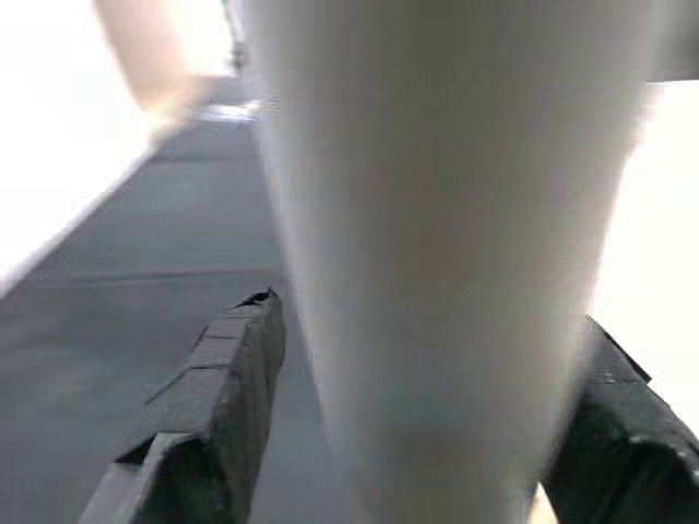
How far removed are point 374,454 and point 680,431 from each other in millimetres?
41

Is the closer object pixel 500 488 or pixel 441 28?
pixel 441 28

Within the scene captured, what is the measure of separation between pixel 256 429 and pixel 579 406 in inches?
1.96

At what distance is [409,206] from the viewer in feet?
0.171

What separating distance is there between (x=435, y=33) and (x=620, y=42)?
19mm

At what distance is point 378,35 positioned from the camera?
0.046 meters

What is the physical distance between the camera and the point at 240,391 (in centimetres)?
6.7

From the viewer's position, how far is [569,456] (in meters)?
0.065

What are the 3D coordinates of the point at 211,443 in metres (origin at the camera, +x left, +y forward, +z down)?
(0.018, 0.058, 0.025)

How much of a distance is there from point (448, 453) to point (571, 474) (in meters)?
0.021

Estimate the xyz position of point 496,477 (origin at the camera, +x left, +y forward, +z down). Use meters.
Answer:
(-0.021, 0.064, 0.032)

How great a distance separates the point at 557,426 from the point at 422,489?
22mm

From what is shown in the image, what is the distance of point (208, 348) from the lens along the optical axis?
0.073m

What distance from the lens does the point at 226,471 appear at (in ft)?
0.200

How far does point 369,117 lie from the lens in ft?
0.165

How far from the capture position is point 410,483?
65 millimetres

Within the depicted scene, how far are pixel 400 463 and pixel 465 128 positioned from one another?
0.152ft

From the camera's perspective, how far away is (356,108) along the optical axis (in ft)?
0.164

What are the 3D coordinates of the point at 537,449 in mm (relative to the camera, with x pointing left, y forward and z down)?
(-27, 64, 28)
